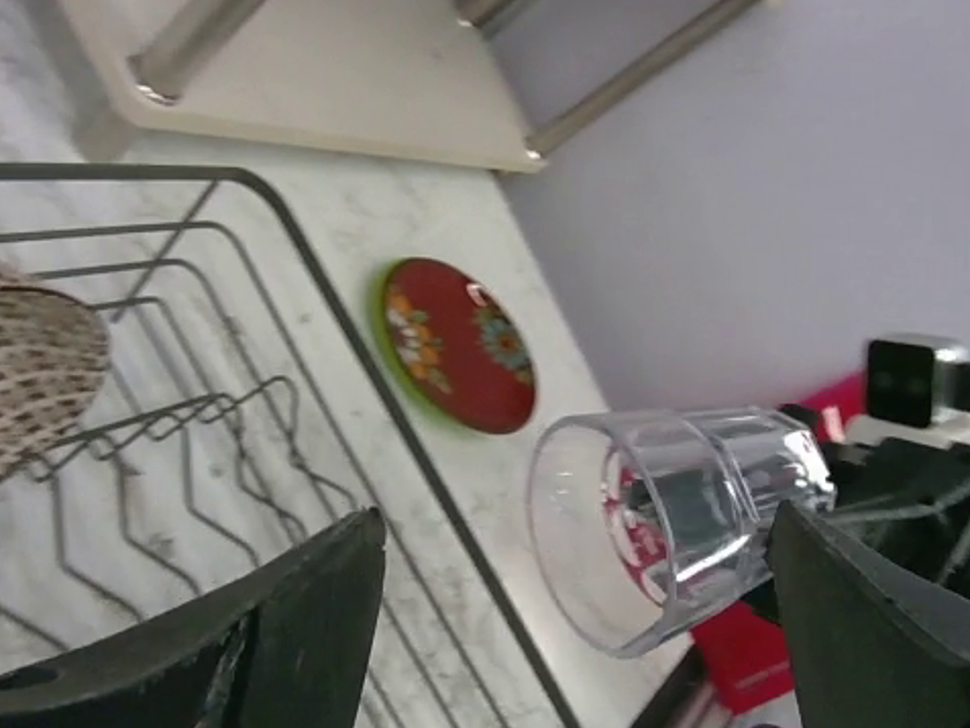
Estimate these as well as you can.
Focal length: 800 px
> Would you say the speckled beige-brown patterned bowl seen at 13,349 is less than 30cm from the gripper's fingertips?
yes
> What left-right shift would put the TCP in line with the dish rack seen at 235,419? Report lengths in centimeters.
Roughly 20.1cm left.
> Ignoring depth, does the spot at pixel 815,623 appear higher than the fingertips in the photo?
No.
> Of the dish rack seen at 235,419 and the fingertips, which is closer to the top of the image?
The dish rack seen at 235,419 is closer to the top edge than the fingertips.
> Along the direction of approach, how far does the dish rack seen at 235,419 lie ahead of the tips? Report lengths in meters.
Looks like 0.217m.
